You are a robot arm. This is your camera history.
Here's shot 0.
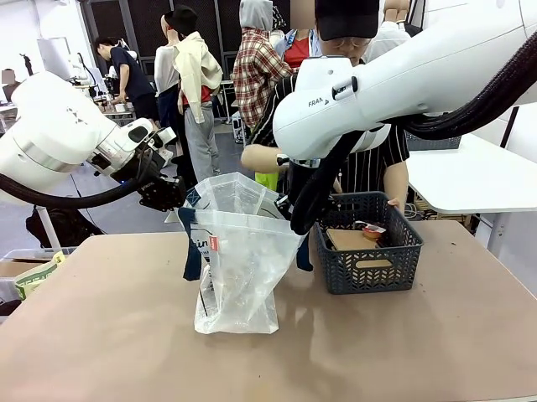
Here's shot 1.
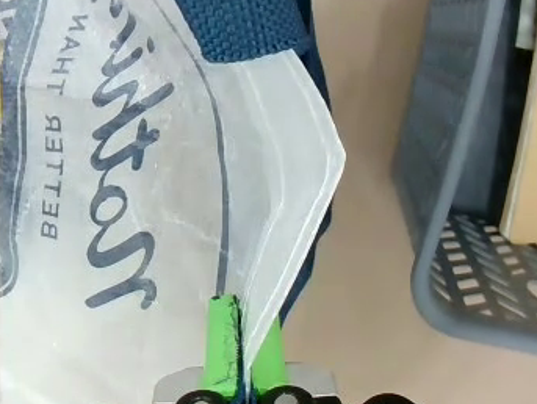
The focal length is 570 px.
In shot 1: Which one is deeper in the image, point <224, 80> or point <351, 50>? point <351, 50>
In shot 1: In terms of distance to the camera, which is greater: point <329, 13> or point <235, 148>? point <329, 13>
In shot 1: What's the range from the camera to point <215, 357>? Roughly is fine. ~120mm
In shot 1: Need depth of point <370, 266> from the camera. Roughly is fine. ~331mm
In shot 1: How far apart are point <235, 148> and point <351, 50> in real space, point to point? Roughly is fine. ~187mm
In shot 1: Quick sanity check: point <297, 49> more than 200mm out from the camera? no
